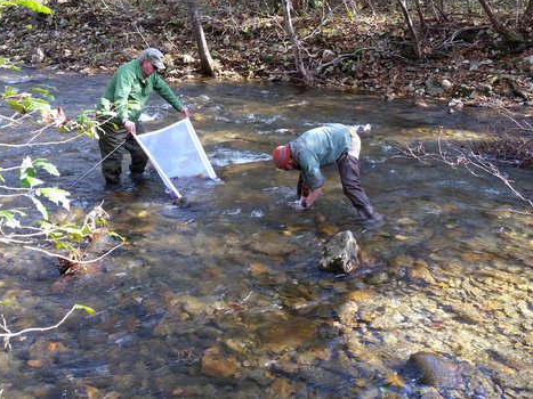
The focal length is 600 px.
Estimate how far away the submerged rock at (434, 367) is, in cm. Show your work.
Endpoints: (406, 365), (456, 374)
Physical size: about 32.7 cm
Apparent size = sqrt((456 - 406)^2 + (374 - 365)^2) = 51 px
Depth = focal length * physical size / apparent size = 600 * 32.7 / 51 = 384.7 cm
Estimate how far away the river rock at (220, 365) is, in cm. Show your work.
Endpoints: (200, 364), (239, 364)
Physical size: about 26.3 cm
Apparent size = 239 - 200 = 39 px
Depth = focal length * physical size / apparent size = 600 * 26.3 / 39 = 404.6 cm
